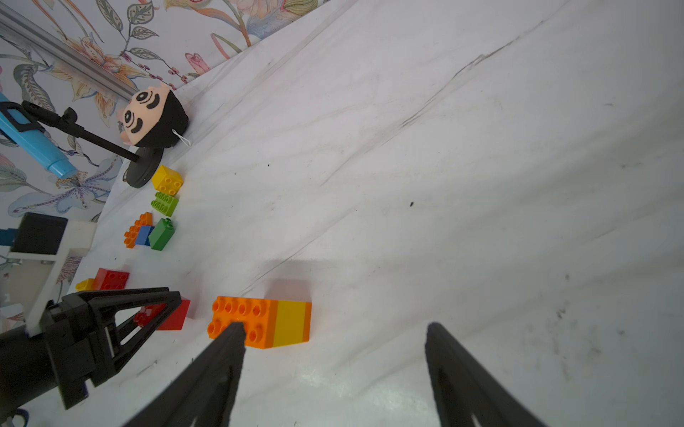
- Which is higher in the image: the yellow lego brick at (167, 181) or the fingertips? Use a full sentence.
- In the image, the yellow lego brick at (167, 181) appears higher than the fingertips.
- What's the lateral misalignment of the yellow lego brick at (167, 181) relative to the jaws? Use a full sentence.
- Lining my fingers up with the yellow lego brick at (167, 181) takes a sideways move of 0.290 meters to the left.
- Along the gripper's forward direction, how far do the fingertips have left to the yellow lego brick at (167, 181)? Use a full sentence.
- The remaining forward travel before the fingers are even with the yellow lego brick at (167, 181) is 0.321 meters.
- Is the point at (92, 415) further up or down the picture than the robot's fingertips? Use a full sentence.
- The point at (92, 415) is further down in the picture.
